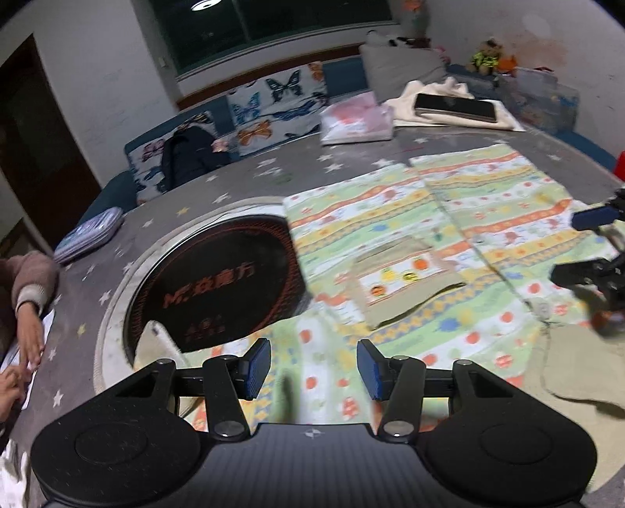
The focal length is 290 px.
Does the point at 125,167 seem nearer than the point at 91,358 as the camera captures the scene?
No

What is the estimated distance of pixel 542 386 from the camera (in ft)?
0.408

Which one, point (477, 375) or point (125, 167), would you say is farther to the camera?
point (125, 167)

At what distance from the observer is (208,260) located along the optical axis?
321 mm

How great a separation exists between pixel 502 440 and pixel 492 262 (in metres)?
0.188

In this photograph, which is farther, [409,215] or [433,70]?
[433,70]

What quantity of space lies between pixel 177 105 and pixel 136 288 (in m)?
1.935

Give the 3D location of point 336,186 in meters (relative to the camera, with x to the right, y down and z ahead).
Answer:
(0.027, -0.107, 0.343)

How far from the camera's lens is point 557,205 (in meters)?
0.221

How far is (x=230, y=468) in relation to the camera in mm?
46

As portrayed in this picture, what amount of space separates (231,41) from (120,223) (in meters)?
2.296

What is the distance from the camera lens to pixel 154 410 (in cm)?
6.1

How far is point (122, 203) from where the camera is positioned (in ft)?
4.297

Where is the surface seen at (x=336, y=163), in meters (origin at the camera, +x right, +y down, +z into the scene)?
(0.033, -0.164, 0.404)

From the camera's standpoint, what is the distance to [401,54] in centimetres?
141.6

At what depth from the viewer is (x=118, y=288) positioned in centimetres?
33.3

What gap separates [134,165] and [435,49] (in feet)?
7.350

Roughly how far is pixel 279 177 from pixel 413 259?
0.876 ft

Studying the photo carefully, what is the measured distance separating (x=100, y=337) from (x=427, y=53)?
7.264ft

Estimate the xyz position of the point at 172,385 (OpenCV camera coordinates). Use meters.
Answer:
(-0.045, 0.035, 0.079)

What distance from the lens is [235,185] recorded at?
44.0cm

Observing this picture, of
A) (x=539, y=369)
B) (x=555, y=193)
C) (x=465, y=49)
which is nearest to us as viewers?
(x=539, y=369)

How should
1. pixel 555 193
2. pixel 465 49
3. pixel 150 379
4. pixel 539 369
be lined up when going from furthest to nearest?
pixel 465 49
pixel 555 193
pixel 539 369
pixel 150 379
